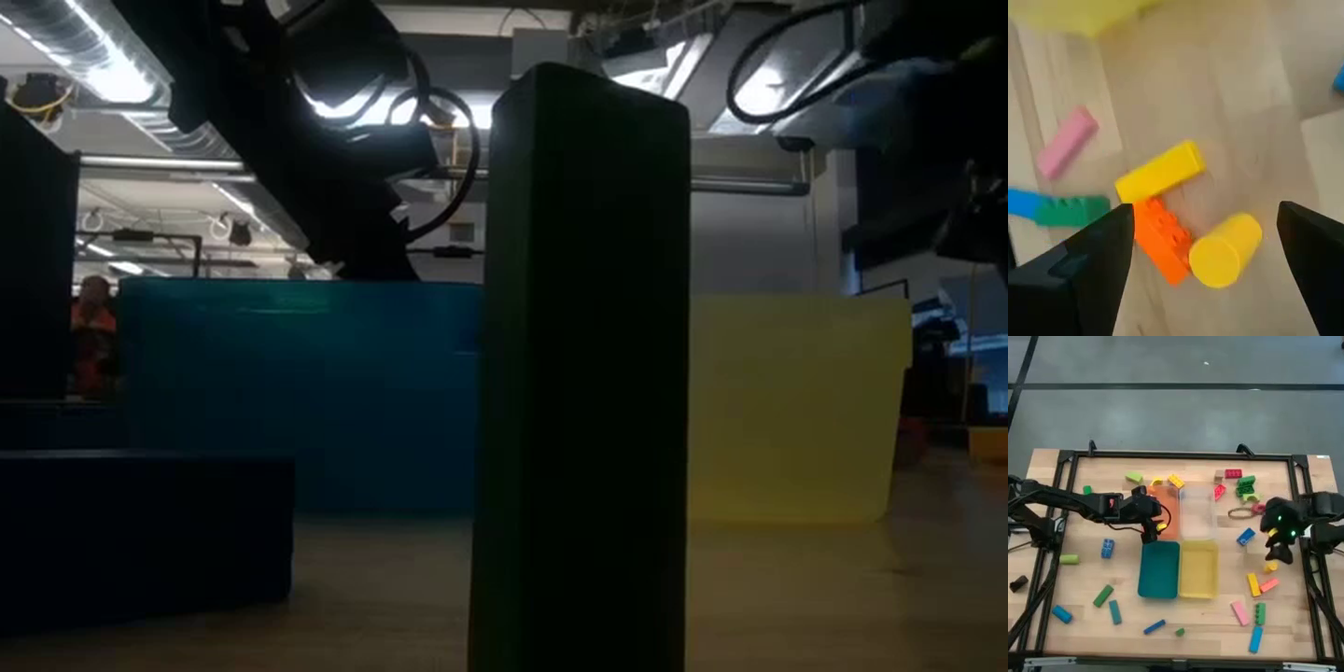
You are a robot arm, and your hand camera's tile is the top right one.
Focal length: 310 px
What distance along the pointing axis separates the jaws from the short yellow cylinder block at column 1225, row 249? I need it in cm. The short yellow cylinder block at column 1225, row 249: 3.7 centimeters.
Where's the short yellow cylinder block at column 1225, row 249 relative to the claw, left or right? Confirmed: right.
